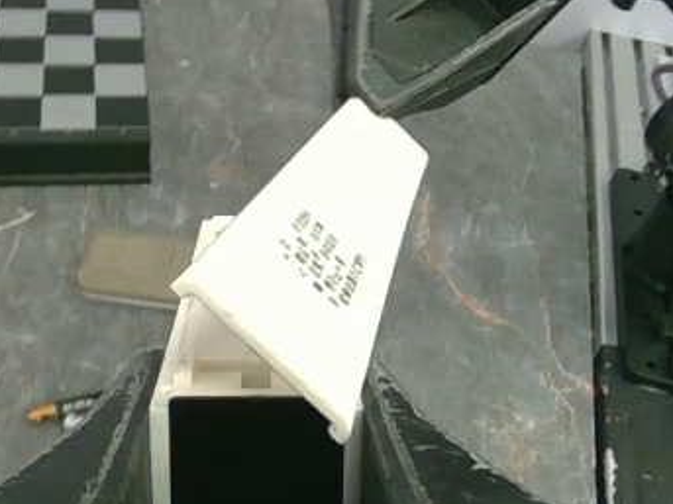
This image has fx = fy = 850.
Q1. Tell me the distance between the camera and point (30, 308). [cm] Tell me briefly.
A1. About 48.9cm from the camera.

Q2. How far is point (232, 324) from where the picture was taken (cm)? Tell me briefly.
A2. Roughly 11.3cm.

Q3. Which of these is closer to the viewer: point (252, 312) or point (261, 481)? Tell me briefly.
A3. Should be point (261, 481).

Q4. Which is closer: point (495, 69), point (169, 322)? Tell me briefly.
A4. point (495, 69)

